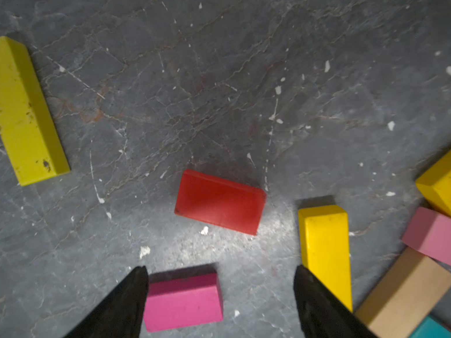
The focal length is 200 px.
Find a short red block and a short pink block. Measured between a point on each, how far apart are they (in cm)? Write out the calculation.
Short red block: at (223, 203), depth ~ 13.6 cm
Short pink block: at (435, 234), depth ~ 13.7 cm
Offset in the image plane ~ 15.1 cm
Depth offset = 13.7 - 13.6 = 0.1 cm
Total distance = sqrt(offset in the image plane**2 + depth offset**2) = sqrt(15.1**2 + 0.1**2) = 15.1 cm
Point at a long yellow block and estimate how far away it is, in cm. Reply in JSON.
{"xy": [0, 59], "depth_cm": 12.6}
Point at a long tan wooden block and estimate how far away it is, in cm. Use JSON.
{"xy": [400, 301], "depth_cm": 14.4}
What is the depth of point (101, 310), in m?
0.066
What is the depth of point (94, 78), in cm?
14.0
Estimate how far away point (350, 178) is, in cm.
14.8
